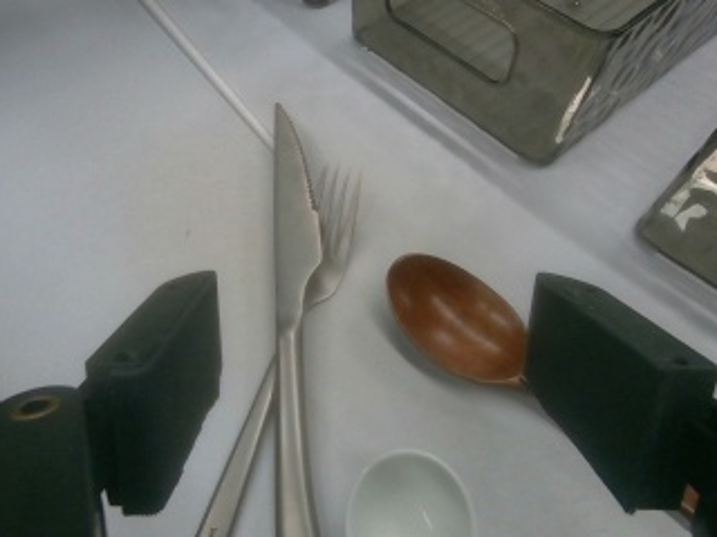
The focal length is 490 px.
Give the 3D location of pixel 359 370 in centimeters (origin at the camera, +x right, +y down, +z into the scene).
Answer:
(0.0, 4.2, 20.1)

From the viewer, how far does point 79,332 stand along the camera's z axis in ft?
0.676

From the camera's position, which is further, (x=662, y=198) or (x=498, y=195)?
(x=498, y=195)

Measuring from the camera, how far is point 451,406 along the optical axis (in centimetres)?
19.5

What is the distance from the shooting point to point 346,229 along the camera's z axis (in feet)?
0.769

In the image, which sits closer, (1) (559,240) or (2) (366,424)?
(2) (366,424)

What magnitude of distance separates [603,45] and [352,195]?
0.121 meters

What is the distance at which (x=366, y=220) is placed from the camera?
0.239 m

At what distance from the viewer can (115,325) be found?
0.208 metres

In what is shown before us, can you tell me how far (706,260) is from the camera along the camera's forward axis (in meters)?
0.214

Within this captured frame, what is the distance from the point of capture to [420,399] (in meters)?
0.196

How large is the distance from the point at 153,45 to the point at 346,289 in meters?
0.214

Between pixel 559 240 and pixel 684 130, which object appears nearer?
pixel 559 240

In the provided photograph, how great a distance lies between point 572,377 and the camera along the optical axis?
8.6 cm

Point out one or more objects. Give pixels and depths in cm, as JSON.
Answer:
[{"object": "white spoon bowl", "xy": [413, 497], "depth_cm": 16.4}, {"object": "fork", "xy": [337, 211], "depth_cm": 24.0}, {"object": "brown wooden spoon", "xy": [453, 321], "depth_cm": 19.3}, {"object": "knife", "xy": [294, 224], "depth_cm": 21.6}]

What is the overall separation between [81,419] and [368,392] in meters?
0.145

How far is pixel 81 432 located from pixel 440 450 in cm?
15.2

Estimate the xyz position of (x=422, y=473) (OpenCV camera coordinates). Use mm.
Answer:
(21, 68, 164)
